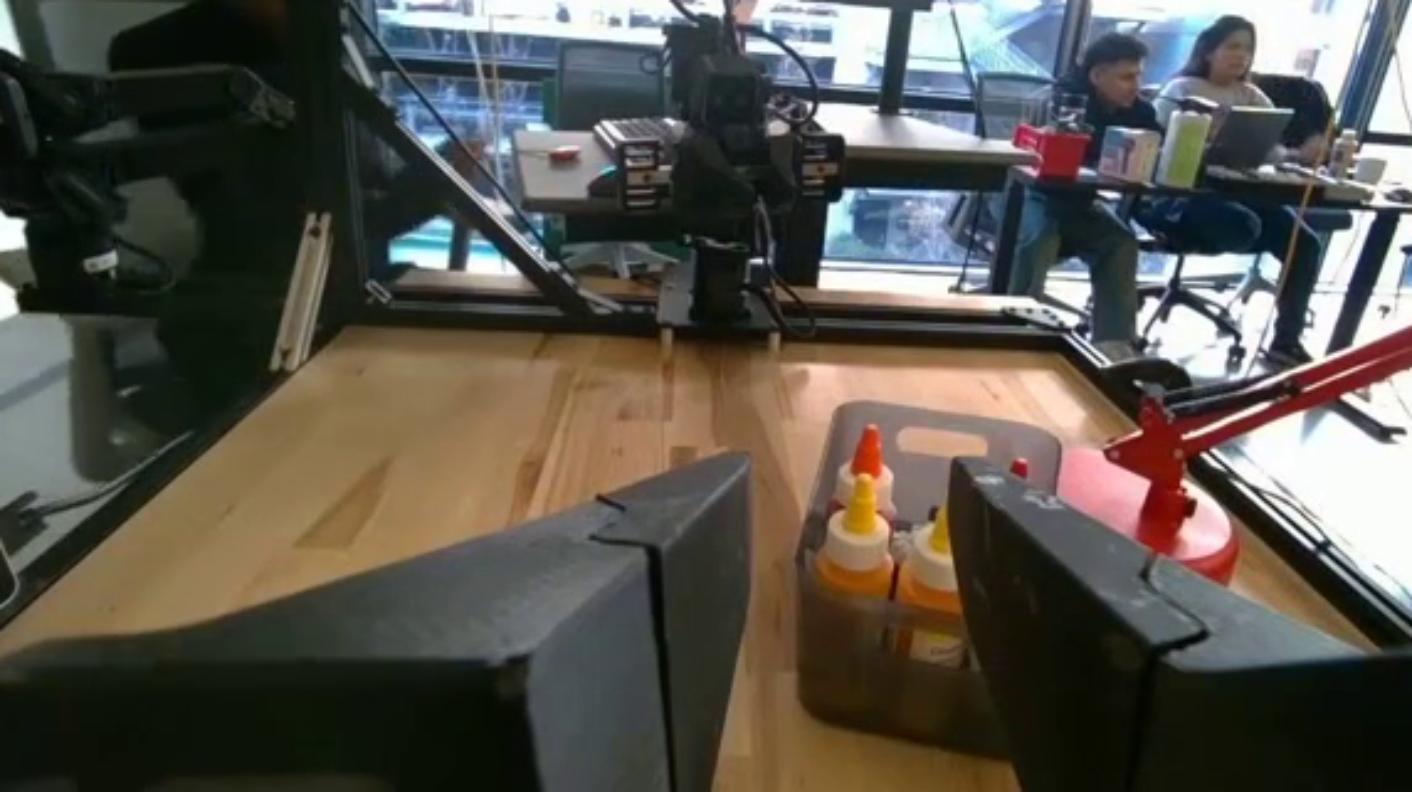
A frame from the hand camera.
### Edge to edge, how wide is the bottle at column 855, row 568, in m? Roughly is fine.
approx. 0.03 m

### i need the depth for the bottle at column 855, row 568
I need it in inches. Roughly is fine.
approx. 14 in

